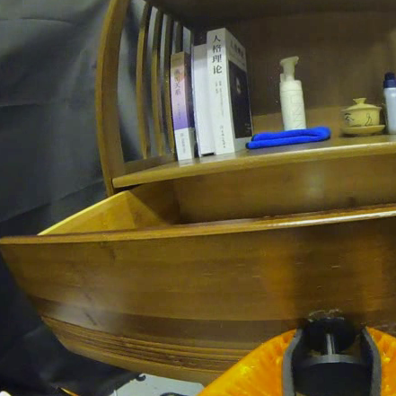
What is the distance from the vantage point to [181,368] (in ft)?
0.586

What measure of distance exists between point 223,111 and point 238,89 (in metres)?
0.092

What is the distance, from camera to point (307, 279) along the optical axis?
0.429ft

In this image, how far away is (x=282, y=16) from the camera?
0.558m

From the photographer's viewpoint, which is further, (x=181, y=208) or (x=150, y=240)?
(x=181, y=208)

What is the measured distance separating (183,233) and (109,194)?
276 mm

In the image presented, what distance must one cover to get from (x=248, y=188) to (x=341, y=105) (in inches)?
13.34

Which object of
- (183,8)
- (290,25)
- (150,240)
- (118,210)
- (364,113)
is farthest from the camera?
(290,25)

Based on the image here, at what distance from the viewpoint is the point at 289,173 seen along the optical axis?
0.411m

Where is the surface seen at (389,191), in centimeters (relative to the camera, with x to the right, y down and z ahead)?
(27.3, -1.3, 36.0)

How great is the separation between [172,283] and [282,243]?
7.1 cm

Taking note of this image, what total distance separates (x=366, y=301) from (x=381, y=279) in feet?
0.057

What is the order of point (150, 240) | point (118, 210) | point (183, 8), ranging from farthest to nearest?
point (183, 8), point (118, 210), point (150, 240)

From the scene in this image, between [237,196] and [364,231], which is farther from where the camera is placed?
[237,196]

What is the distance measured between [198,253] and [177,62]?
0.496 metres

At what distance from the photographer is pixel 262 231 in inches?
5.24

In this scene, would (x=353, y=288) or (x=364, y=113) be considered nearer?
(x=353, y=288)

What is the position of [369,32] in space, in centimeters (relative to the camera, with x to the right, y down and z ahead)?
(33.2, -45.0, 49.1)

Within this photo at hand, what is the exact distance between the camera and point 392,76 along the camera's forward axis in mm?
419

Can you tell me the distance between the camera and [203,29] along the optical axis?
0.630 meters

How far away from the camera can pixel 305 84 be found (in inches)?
22.92

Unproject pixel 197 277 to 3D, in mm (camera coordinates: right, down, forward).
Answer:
(-3, 48, 154)

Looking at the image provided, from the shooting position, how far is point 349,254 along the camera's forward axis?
120 mm
